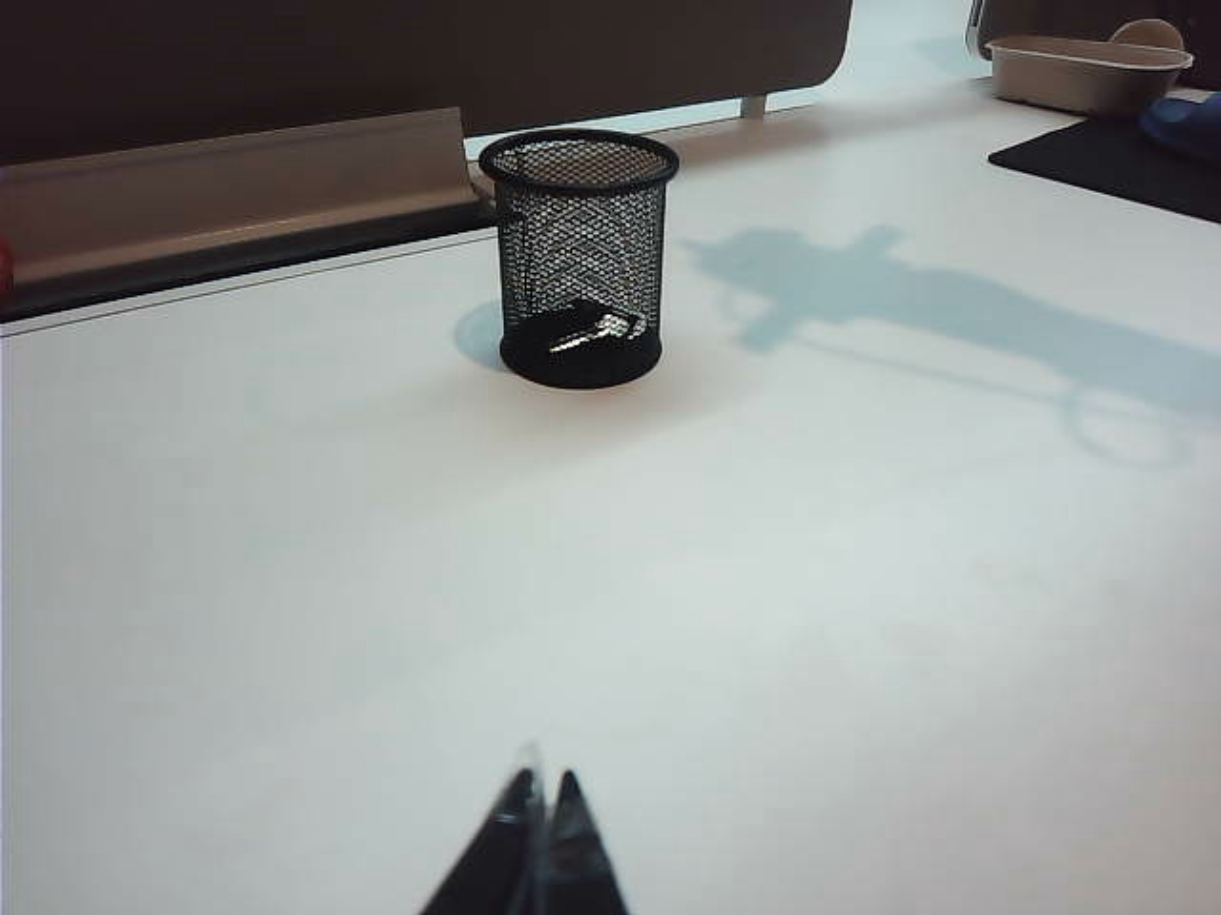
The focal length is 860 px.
A grasp on the basket requires a jaw opening of about 0.08 m.
Of the beige tray and the keys, the one farther from the camera is the beige tray.
In this image, the depth of the basket is roughly 0.39 m.
